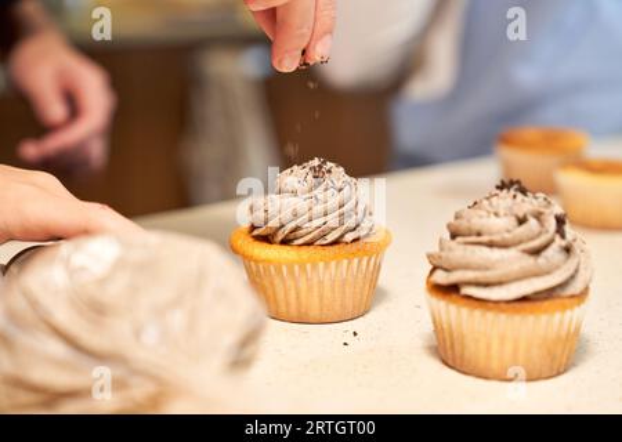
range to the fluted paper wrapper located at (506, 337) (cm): 62.0
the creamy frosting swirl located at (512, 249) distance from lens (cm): 61.7
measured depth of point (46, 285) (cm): 56.0
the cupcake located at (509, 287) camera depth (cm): 61.4
